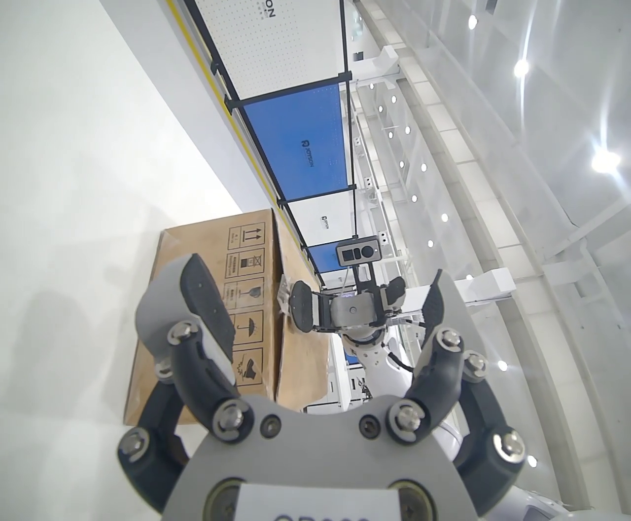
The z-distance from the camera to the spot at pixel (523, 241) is 4.5 m.
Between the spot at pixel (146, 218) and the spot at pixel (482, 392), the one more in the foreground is the spot at pixel (482, 392).
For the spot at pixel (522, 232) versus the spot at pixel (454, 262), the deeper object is the spot at pixel (454, 262).
